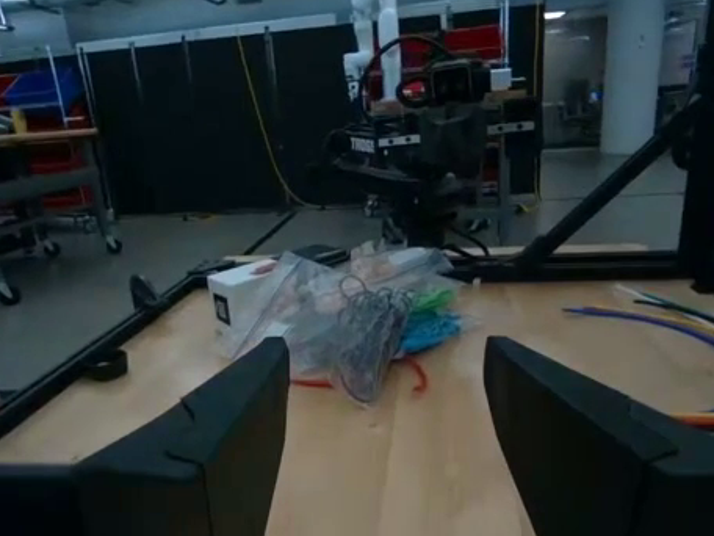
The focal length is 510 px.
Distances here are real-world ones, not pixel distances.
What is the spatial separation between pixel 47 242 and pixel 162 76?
1687 mm

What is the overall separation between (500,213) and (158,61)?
3140mm

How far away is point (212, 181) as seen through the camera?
4603 millimetres

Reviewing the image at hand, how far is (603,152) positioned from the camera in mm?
4860

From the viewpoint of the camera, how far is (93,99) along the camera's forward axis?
445.7 centimetres

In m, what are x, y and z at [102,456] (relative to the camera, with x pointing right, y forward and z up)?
(-0.031, 0.060, -0.023)

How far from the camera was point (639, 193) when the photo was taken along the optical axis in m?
4.101

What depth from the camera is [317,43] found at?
4145 mm

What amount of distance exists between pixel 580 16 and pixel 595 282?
187.40 inches

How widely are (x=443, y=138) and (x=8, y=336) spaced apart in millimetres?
2718

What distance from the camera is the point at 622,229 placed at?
10.354ft

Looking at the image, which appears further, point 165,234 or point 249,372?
point 165,234

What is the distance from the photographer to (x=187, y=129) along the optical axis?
14.651 ft

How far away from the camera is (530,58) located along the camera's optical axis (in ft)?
12.938

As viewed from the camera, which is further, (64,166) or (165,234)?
(165,234)

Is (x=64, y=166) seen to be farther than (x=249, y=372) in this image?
Yes

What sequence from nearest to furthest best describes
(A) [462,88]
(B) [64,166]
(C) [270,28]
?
(A) [462,88], (B) [64,166], (C) [270,28]

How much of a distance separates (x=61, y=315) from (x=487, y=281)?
264.9 cm

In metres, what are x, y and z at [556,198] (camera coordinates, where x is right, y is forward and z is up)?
(1.570, 4.013, 0.548)

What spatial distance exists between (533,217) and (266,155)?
2304mm

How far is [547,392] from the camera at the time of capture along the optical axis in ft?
0.267

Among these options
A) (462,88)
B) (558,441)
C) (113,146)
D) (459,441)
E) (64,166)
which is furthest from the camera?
(113,146)

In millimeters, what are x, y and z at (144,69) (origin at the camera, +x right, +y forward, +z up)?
(-1831, 4336, 1709)
